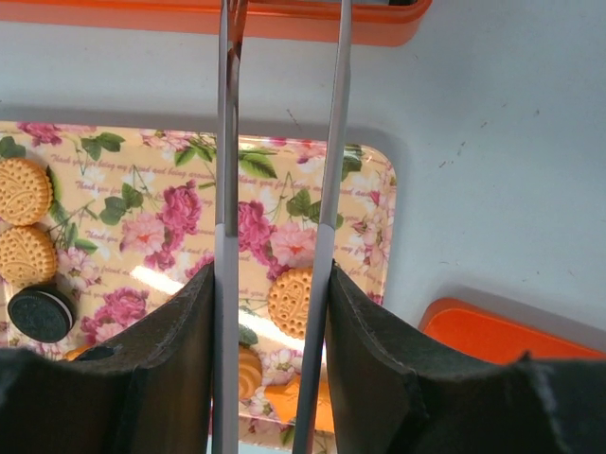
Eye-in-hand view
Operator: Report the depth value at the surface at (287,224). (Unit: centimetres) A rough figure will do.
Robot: About 27 cm from the camera.
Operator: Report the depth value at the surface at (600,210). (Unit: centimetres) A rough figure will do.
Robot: About 25 cm from the camera.
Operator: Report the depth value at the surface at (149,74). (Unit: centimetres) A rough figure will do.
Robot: About 26 cm from the camera.
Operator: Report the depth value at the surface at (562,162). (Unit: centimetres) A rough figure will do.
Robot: About 24 cm from the camera.
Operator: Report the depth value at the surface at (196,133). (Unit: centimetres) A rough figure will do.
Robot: About 25 cm from the camera.
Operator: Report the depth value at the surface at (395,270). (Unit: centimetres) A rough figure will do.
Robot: About 27 cm from the camera.
